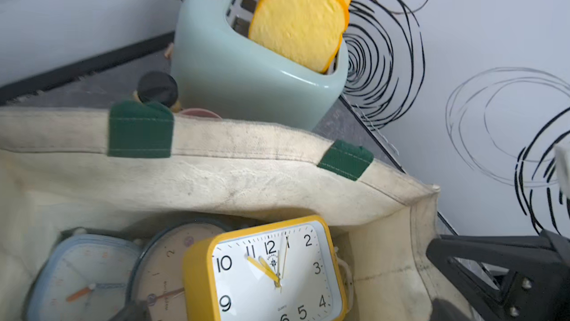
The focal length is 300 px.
(1) What is the current distance between the fingertips and the alarm clock at 262,279? Tell me briefly.
Solution: 17.3 cm, roughly.
(2) What is the current distance between the fingertips and the canvas bag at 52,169? Tell me briefly.
Solution: 18.9 cm, roughly.
